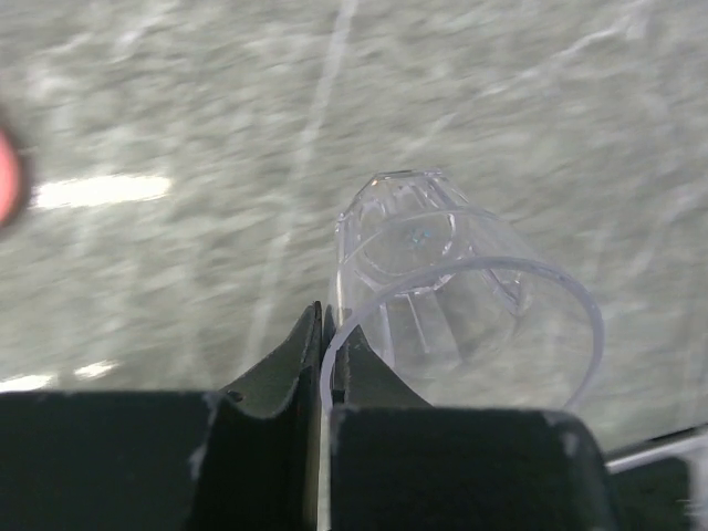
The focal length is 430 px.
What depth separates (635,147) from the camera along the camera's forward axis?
1.085 ft

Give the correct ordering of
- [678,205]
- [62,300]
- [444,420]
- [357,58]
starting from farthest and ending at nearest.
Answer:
[678,205] → [357,58] → [62,300] → [444,420]

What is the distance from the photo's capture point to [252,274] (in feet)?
0.86

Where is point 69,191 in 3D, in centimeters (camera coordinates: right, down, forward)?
(-15.4, -4.1, 23.2)

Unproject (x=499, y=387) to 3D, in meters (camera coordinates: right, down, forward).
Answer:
(0.106, 0.086, 0.310)

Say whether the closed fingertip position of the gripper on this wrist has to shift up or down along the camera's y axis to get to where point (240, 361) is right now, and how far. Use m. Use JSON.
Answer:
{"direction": "down", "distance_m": 0.039}

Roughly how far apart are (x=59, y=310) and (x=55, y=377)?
0.123 feet

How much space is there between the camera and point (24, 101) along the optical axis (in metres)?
0.23

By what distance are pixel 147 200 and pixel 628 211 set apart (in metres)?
0.34

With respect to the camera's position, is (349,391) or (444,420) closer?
(444,420)

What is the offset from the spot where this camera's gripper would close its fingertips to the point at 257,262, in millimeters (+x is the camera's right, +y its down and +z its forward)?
(-51, -21, 112)

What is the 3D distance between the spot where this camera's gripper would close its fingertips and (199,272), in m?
0.13

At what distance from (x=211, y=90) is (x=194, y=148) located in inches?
1.40

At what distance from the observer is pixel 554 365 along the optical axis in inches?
12.62

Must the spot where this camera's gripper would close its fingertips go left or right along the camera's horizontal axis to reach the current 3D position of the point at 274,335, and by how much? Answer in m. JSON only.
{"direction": "left", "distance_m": 0.042}

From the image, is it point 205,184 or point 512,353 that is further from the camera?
point 512,353

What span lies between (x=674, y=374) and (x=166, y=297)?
39.6cm

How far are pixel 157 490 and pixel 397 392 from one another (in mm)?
57

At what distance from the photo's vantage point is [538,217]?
31.1 cm

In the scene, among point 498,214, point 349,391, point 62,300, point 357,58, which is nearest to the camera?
point 349,391

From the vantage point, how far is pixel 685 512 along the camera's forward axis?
1.177 ft

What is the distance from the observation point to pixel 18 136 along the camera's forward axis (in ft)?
0.74

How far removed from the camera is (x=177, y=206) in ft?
0.81

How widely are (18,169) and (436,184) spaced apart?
240mm

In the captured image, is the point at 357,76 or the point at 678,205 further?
the point at 678,205

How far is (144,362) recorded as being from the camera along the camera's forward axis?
24.8cm

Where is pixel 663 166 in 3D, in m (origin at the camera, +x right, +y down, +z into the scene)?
(0.246, -0.081, 0.339)
